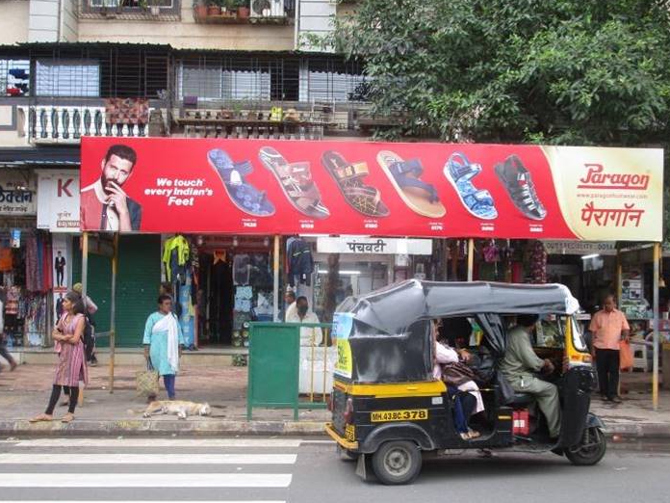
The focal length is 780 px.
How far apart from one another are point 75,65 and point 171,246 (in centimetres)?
548

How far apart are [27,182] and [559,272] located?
13.0 m

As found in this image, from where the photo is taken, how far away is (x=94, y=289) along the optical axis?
1902 centimetres

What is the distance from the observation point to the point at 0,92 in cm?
1858

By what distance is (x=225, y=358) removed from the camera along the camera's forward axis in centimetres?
1806

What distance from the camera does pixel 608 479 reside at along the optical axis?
25.5ft

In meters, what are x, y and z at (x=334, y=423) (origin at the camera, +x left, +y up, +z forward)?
(0.00, -1.86, 8.34)

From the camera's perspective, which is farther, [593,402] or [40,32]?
[40,32]

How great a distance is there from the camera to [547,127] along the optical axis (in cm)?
1444

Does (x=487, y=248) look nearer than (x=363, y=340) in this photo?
No

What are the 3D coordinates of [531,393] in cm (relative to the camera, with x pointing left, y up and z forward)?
(-205, -148, 797)

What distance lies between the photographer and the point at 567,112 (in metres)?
13.8

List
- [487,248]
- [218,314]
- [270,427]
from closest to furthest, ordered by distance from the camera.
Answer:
[270,427] → [487,248] → [218,314]

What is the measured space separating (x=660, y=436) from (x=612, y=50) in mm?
6136

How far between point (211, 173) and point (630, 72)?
668cm

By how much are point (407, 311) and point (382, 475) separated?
1615 millimetres

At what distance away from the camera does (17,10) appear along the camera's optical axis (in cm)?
2018

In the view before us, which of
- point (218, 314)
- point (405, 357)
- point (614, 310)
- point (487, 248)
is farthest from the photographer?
point (218, 314)

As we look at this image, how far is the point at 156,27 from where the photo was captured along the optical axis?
66.9ft

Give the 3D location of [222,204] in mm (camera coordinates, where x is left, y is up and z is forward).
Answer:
(1704, 705, 11969)

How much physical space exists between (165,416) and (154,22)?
12.6 m

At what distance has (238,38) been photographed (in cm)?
2038

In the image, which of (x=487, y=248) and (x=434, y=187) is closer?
(x=434, y=187)
